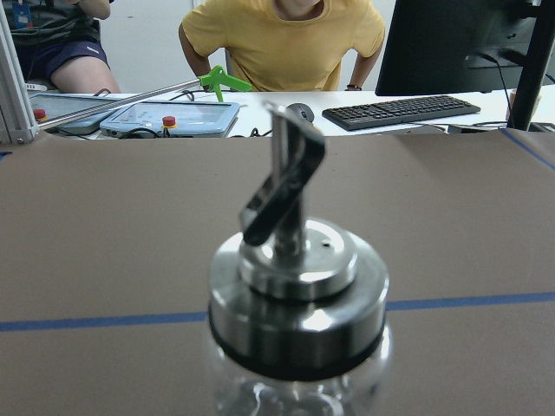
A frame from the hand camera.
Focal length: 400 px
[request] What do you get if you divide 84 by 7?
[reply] It's 12
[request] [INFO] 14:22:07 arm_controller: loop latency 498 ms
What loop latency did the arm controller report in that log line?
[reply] 498 ms
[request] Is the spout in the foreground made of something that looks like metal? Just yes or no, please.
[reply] Yes
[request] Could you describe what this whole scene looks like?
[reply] A clear container with a shiny metal top and spout stands in the foreground on a brown surface marked with blue lines. Behind it is a white desk with computer equipment and some shallow trays. Two people are partly visible at the back, with their faces out of view.
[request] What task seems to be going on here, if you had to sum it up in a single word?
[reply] Pouring
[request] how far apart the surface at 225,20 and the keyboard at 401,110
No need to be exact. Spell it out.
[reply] Six hundred forty-five millimetres
